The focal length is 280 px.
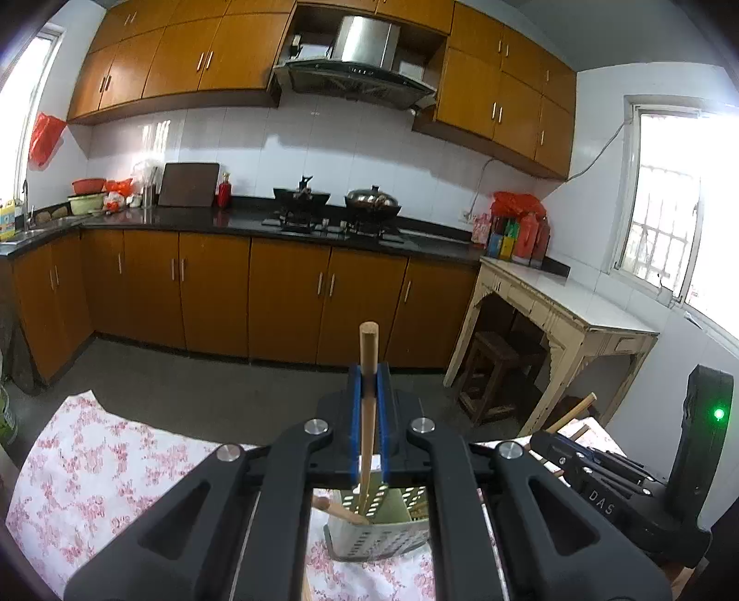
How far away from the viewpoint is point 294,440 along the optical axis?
7.2 centimetres

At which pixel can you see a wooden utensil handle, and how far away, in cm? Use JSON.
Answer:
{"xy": [368, 342], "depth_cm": 10.3}

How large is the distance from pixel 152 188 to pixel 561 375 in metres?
2.398

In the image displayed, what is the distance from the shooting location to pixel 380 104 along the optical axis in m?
1.505

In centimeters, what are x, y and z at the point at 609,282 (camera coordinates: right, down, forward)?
(144.3, -11.8, 124.4)

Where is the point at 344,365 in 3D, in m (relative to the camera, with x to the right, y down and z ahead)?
(-0.138, 0.358, 1.573)

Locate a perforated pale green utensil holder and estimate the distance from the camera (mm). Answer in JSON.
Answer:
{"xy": [384, 532], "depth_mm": 192}

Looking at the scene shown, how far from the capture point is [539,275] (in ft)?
4.364

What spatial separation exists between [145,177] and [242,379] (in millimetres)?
1488

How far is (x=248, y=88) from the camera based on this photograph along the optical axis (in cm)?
105.4

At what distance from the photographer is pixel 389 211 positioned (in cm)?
146.7

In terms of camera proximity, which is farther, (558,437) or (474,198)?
(474,198)

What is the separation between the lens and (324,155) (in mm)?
1598

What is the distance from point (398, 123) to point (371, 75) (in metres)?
0.536

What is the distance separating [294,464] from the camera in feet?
0.206

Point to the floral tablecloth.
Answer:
(93, 463)

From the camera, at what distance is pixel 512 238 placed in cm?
178.3

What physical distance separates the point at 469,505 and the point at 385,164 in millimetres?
1886

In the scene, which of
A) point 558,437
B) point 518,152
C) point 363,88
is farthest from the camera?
point 518,152

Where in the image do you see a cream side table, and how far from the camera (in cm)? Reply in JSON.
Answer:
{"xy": [568, 305], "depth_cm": 84.3}

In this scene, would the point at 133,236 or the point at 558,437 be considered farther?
the point at 133,236
